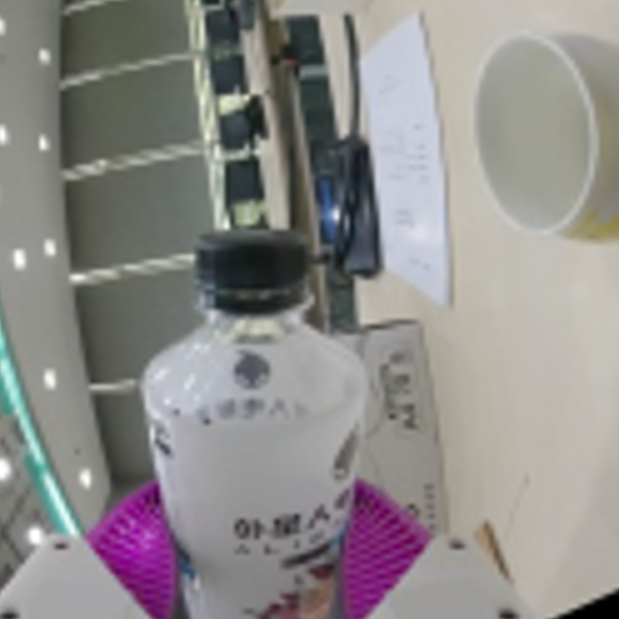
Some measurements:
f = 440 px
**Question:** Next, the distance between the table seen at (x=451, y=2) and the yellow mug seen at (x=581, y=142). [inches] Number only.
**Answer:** 7.9

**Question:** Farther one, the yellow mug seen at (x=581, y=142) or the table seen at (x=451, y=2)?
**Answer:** table

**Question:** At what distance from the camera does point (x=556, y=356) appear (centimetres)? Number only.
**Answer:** 26.3

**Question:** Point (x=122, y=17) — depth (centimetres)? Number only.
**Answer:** 462.1

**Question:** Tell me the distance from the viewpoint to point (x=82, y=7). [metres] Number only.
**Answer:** 4.475

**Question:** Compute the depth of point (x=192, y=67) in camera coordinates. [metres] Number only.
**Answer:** 4.904

